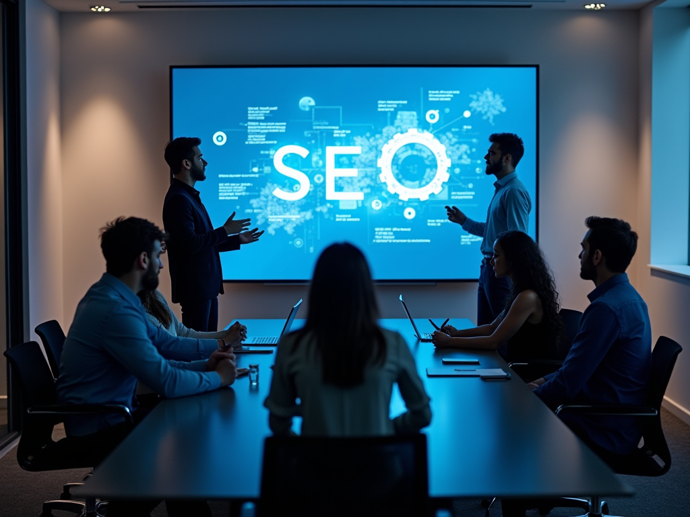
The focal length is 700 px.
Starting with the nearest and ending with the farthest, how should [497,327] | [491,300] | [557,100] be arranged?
1. [497,327]
2. [491,300]
3. [557,100]

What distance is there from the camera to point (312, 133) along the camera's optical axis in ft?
18.4

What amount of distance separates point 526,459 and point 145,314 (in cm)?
164

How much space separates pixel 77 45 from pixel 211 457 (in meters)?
4.67

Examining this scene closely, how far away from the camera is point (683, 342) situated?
4.86 m

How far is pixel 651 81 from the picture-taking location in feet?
17.8

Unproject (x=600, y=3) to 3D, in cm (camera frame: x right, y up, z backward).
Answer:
(201, 201, -547)

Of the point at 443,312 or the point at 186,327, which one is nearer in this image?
the point at 186,327

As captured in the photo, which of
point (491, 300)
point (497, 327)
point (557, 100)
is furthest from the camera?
point (557, 100)

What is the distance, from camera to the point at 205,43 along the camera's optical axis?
5633 mm

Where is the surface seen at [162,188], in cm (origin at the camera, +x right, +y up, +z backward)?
(-150, 57, -573)

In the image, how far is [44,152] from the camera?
530 cm

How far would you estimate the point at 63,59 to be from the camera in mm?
5637

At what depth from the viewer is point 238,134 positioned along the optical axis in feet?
18.4

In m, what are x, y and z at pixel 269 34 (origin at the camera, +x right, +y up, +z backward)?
(-0.61, 1.81, -5.63)

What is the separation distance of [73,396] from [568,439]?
184 cm

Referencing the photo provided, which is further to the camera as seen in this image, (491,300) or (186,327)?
(491,300)

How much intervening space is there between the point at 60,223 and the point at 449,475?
4.74m

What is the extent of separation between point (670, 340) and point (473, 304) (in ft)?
9.97

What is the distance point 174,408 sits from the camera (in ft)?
8.09

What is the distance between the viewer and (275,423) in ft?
6.28

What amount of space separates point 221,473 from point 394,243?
13.0ft
